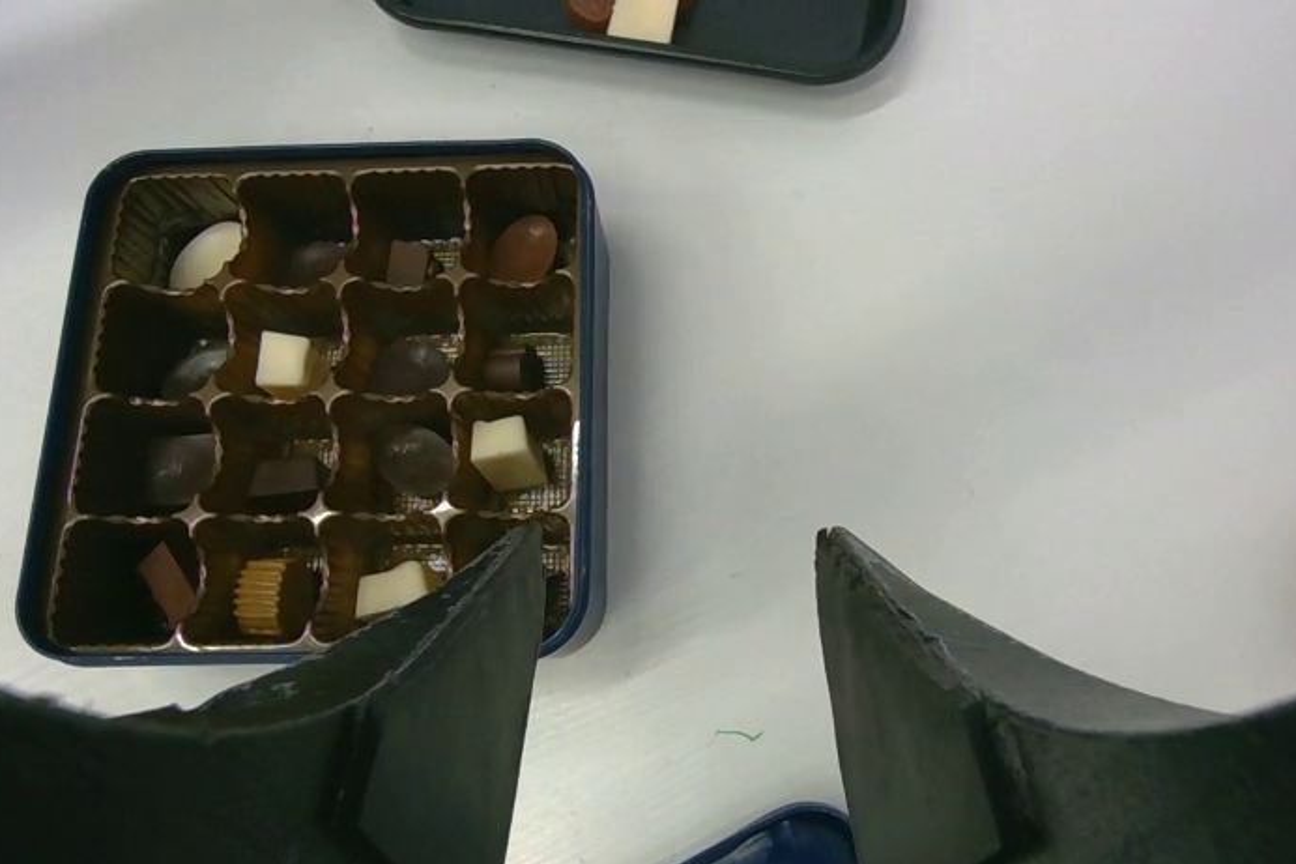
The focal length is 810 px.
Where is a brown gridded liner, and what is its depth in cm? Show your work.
Position in the image: (444, 204)
Edge pixels: (83, 403), (578, 403)
Size in the image = 578 - 83 = 495 px
Actual size ~ 17.1 cm
Distance = focal length * actual size / size in the image = 810 * 17.1 / 495 = 28.0 cm
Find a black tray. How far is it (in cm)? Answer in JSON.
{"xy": [814, 42], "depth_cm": 36.2}
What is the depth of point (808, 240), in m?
0.343
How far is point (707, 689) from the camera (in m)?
0.302
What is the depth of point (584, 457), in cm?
26.9
